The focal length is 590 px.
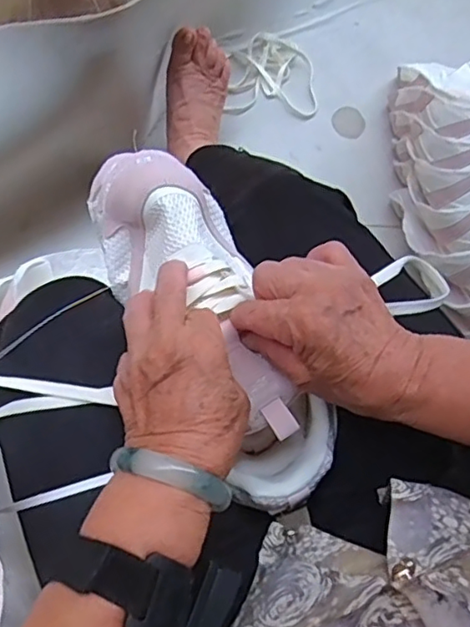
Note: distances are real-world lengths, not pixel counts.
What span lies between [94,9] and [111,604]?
54.7cm

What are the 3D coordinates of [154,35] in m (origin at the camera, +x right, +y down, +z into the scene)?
(-0.093, -0.320, 0.678)

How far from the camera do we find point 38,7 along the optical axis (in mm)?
569

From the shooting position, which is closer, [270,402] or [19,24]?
[270,402]

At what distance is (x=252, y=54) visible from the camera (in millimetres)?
864

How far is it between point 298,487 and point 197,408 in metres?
0.11

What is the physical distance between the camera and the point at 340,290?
0.33 meters

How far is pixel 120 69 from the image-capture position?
0.66 m

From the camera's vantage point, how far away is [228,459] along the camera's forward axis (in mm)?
303

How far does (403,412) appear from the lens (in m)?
0.33

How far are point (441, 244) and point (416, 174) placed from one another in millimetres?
95

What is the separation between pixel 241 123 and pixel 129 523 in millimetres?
679

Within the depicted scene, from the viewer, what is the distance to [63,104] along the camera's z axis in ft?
2.09

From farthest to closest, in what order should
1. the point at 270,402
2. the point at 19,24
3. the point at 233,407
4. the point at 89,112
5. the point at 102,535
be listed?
the point at 89,112, the point at 19,24, the point at 270,402, the point at 233,407, the point at 102,535

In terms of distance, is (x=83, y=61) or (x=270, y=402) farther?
(x=83, y=61)

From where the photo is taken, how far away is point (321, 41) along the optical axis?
0.89 meters

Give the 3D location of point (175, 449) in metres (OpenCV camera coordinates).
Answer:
(-0.030, 0.069, 0.294)

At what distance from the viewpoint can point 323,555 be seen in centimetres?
33.4

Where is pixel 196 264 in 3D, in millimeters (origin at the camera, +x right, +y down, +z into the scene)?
(-25, -32, 384)

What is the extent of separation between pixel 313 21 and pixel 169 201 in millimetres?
652

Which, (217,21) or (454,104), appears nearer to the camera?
(454,104)

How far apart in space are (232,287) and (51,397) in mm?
135

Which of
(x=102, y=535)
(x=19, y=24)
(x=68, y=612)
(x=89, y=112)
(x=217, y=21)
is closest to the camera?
(x=68, y=612)
